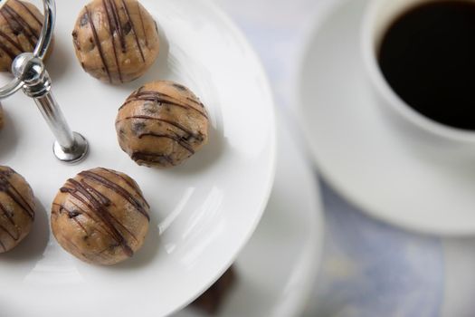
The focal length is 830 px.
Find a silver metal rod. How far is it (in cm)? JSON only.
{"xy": [49, 107], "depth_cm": 31.5}
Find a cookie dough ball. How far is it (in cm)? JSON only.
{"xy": [100, 216], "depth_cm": 32.0}
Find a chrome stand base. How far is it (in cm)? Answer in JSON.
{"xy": [73, 151], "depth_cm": 33.5}
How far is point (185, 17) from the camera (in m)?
0.35
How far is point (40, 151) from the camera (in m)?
0.34
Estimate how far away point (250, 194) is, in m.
0.33
